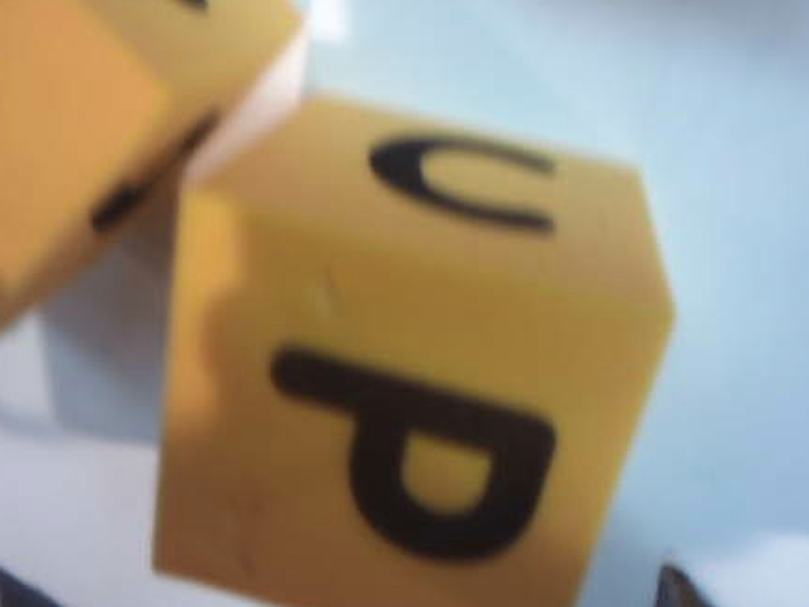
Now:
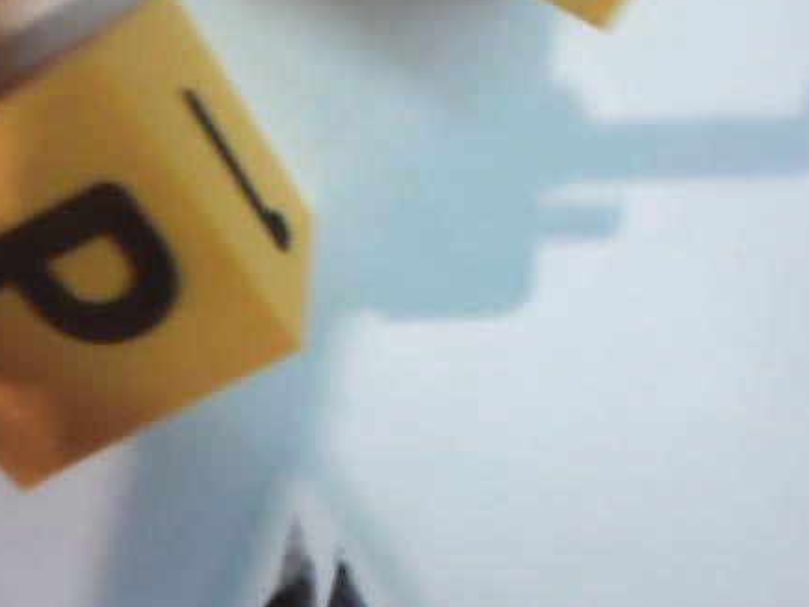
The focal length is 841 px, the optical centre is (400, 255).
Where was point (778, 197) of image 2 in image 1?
out of view
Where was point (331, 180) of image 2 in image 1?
[684, 223]
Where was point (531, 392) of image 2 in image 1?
out of view
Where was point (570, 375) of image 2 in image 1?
out of view
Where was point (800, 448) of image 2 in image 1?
out of view
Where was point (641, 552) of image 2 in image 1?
out of view
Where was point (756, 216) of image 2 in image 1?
out of view
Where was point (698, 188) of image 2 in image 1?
out of view
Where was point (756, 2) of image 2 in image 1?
out of view
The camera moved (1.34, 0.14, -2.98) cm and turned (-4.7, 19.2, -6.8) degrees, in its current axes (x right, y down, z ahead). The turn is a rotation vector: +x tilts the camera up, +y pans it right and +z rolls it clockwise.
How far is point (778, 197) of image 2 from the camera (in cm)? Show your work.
Match in image 1: out of view, so can't triangulate
Depth ≈ 17.6 cm
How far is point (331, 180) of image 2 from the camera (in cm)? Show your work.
Match in image 1: (684, 223)
Lens distortion: small
Without the rotation = (684, 223) rotated by (4.7, -19.2, 6.8) degrees = (399, 173)
Shift in x = 399 - 331 = 68 px
Pixels from centre = 399 - 400 = -1 px
Depth = (focal length · move right - pixels from centre · move ahead) / shift = (841 · 1.34 - (-1) · (-2.98)) / 68 = (1126.94 - 2.98) / 68 = 1123.96 / 68 = 16.5 cm
